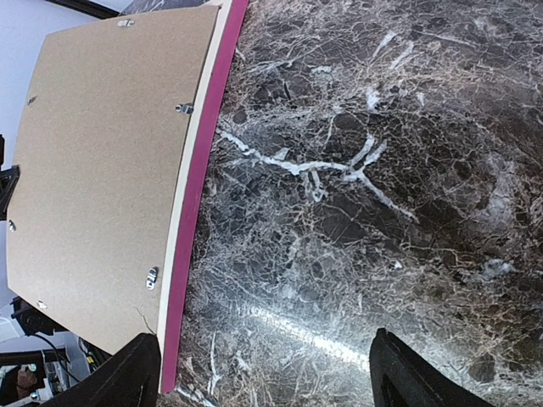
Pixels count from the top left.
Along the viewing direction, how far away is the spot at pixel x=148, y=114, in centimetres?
25.7 cm, roughly.
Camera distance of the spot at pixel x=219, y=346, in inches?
It's about 9.1 in away.
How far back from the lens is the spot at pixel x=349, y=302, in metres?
0.161 m, roughly.
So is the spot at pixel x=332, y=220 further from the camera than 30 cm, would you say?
No.
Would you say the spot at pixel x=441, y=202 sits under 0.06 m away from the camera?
No.
